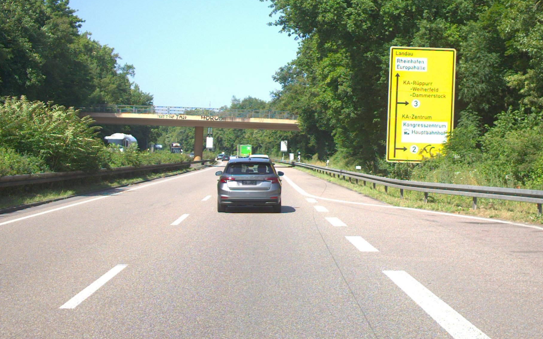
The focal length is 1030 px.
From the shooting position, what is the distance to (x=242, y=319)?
948 centimetres

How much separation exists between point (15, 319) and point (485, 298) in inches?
195

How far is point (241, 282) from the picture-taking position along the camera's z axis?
41.0ft

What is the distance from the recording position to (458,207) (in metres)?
28.9

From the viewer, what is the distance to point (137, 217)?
2444cm

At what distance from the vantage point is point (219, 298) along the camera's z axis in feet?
36.0

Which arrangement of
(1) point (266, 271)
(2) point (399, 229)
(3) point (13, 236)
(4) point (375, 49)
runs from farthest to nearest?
(4) point (375, 49) → (2) point (399, 229) → (3) point (13, 236) → (1) point (266, 271)

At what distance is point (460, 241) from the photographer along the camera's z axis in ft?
60.6

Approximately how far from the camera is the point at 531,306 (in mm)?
10589

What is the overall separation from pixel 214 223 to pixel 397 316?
13061 millimetres

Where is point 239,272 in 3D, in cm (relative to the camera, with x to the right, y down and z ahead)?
(-40, 132, 1318)

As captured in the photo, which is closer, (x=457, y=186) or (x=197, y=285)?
(x=197, y=285)

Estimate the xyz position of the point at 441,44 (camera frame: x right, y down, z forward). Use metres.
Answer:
(8.05, -5.90, 48.78)

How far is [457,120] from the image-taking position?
47.1 meters

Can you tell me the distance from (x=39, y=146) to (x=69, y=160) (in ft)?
4.90

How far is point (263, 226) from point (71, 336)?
13.3 m

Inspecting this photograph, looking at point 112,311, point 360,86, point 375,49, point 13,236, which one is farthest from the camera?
point 360,86

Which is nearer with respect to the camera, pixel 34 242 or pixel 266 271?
pixel 266 271

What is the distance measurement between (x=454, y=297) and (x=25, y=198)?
19.6 meters

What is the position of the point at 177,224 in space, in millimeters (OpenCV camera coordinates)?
(-2032, 1177, 22274)

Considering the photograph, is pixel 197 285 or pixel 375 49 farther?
pixel 375 49

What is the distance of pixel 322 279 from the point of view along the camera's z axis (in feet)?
41.9

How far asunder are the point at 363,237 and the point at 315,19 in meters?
33.2
